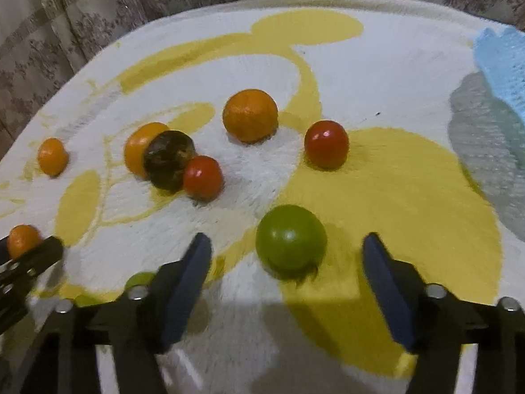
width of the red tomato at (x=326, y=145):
2.8 centimetres
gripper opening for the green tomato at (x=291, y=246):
3.4 centimetres
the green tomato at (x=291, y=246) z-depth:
12.0 centimetres
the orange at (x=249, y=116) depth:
18.4 centimetres
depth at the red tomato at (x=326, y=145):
16.4 centimetres
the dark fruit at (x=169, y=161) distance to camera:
16.4 centimetres
